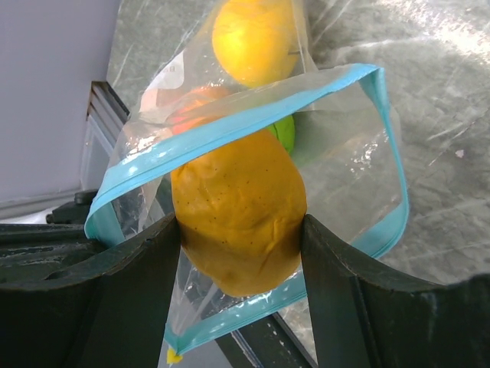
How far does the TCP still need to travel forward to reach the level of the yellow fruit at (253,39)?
16.3 cm
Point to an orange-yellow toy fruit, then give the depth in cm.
(239,215), 12.2 cm
